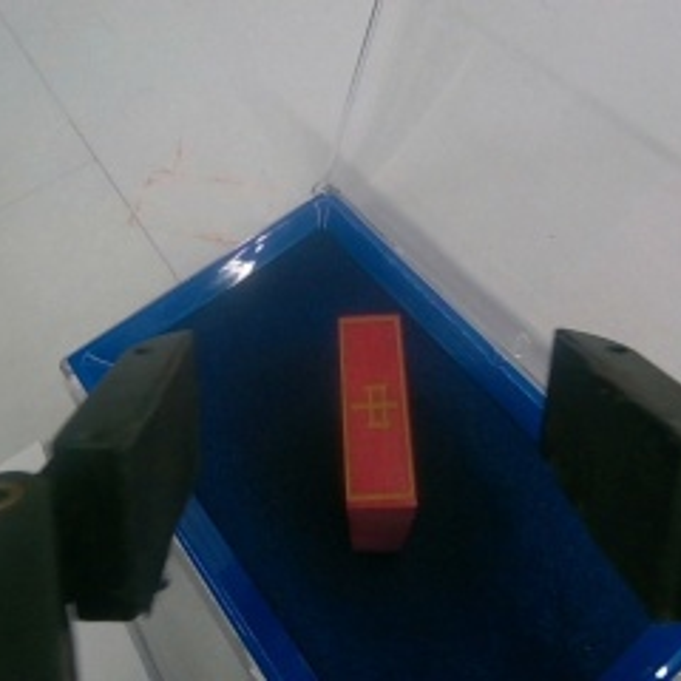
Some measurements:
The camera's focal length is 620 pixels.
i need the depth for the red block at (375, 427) Around 9.1 centimetres.
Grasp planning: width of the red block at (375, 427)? Around 1.0 centimetres.
